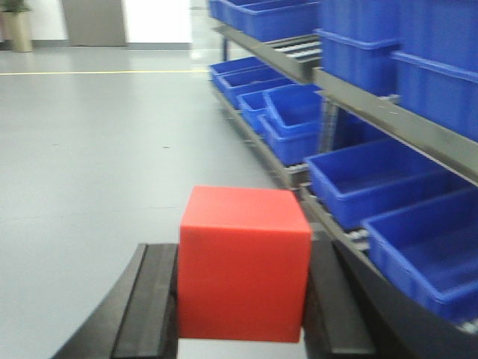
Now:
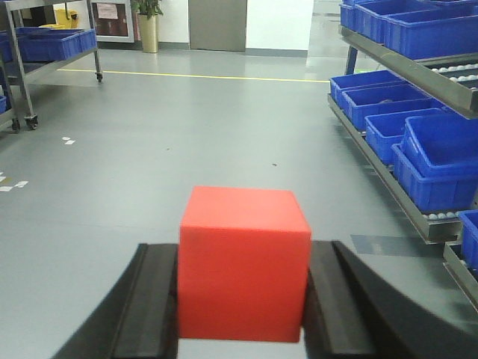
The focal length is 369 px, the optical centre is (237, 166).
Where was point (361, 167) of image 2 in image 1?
[243, 142]
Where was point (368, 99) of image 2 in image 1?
[241, 81]
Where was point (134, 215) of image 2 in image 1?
[31, 207]
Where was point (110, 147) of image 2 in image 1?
out of view
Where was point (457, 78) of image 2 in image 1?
[294, 56]
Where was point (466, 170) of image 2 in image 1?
[310, 127]
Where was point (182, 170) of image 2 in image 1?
[76, 162]
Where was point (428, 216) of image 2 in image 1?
[289, 168]
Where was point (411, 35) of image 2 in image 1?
[258, 22]
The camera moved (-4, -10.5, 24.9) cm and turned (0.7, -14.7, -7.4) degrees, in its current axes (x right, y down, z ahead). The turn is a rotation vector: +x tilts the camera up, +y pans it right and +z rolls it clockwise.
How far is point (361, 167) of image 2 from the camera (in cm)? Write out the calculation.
Same point in image 1: (243, 142)
Lens distortion: small
Without the rotation = (243, 142) rotated by (-0.7, 14.7, 7.4) degrees = (343, 153)
Disparity in x = 343 − 361 = -18 px
Pixels from centre = 343 − 237 = 106 px
Depth = (focal length × move right − pixels from centre × move ahead) ÷ disparity = (369 × (-4) − 106 × 24.9) ÷ (-18) = (-1476 − 2639.4) ÷ (-18) = -4115.4 ÷ (-18) = 228.6 cm
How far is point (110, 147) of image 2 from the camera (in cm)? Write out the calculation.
Same point in image 1: out of view, so can't triangulate
Depth ≈ 246.4 cm
